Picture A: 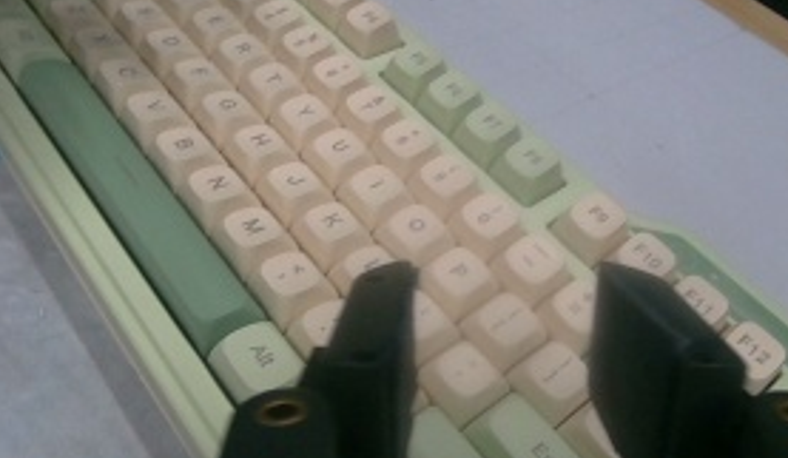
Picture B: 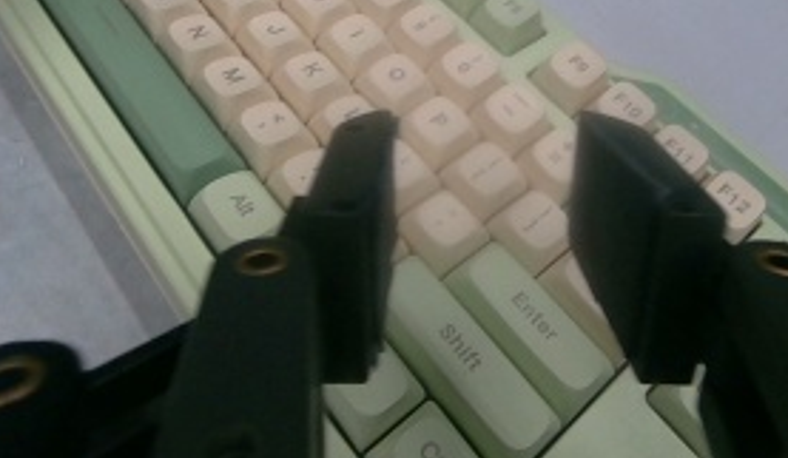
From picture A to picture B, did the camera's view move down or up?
Down
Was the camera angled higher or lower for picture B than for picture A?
Lower
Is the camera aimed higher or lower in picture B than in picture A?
Lower
